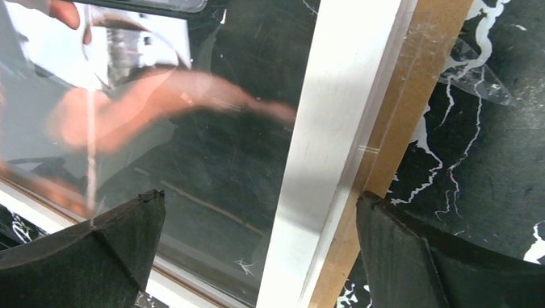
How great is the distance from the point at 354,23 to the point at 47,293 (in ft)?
0.329

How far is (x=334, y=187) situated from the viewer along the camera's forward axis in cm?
13.0

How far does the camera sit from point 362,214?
0.135 meters

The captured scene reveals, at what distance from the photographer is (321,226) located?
0.144m

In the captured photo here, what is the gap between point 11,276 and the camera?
0.205ft

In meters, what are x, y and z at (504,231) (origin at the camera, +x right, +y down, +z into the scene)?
(0.091, 0.030, 0.135)

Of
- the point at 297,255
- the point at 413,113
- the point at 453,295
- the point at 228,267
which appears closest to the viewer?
the point at 453,295

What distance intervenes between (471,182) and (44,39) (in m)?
0.215

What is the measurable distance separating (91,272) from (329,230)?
94 millimetres

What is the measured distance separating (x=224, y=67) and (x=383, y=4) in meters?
0.072

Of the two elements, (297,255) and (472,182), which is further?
(297,255)

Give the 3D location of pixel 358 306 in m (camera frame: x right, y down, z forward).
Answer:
(0.049, 0.087, 0.198)

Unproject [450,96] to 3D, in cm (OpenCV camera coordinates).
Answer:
(6.1, -2.0, 11.8)

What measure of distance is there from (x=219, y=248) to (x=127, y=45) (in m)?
0.125

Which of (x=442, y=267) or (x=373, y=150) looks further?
(x=373, y=150)

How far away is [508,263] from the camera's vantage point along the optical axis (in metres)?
0.069

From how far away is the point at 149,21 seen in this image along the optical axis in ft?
0.492

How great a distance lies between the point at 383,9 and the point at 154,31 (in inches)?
3.93

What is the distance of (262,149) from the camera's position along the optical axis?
16.0cm

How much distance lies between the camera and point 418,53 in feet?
0.346

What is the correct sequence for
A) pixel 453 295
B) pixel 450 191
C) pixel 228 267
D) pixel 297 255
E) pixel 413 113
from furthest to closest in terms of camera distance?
pixel 228 267 > pixel 297 255 > pixel 450 191 > pixel 413 113 > pixel 453 295

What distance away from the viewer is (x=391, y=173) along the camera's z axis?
0.431 feet
